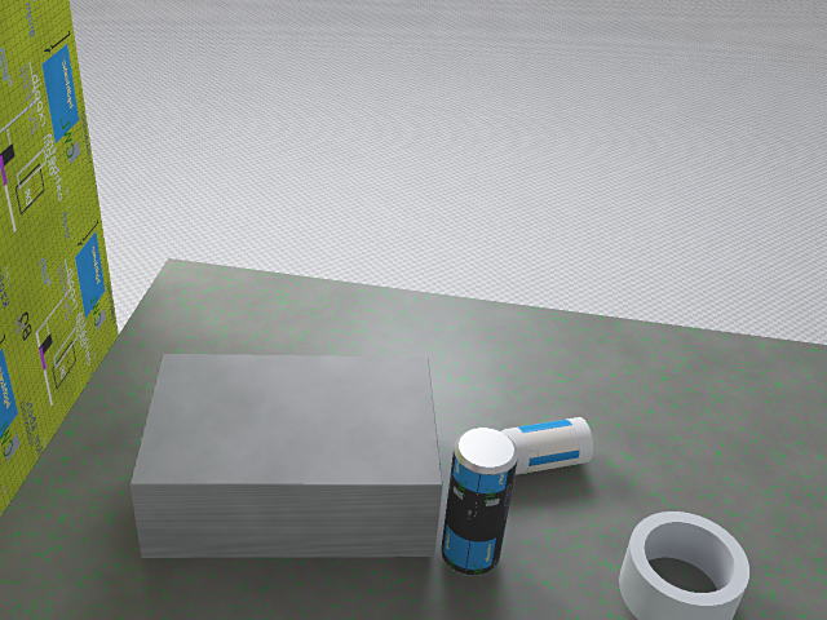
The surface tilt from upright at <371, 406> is 90°.
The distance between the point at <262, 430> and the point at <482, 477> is 203 mm.
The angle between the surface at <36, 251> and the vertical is 0°.
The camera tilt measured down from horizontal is 36°.
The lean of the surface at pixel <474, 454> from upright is 90°.
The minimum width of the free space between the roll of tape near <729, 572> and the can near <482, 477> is 107 mm.
